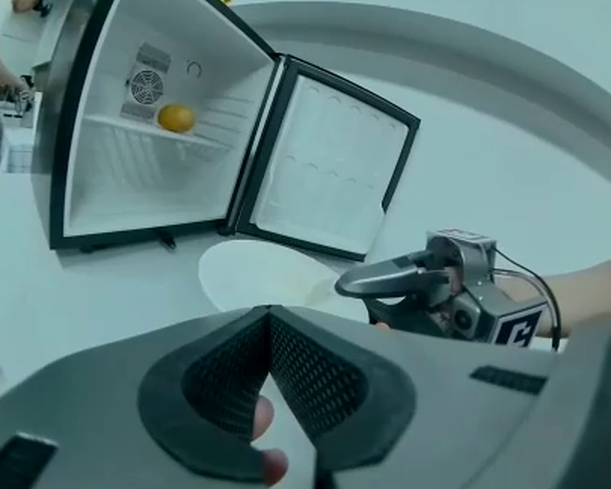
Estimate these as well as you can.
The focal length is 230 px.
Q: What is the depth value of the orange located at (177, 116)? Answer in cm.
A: Around 37.1 centimetres
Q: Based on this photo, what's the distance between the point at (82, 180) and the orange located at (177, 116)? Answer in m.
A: Around 0.262 metres
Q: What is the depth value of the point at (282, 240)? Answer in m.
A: Around 0.580 metres
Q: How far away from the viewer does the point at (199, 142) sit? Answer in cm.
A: Around 41.4 centimetres
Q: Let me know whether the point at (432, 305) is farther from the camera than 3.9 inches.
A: Yes
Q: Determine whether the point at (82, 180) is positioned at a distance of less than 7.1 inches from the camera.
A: No
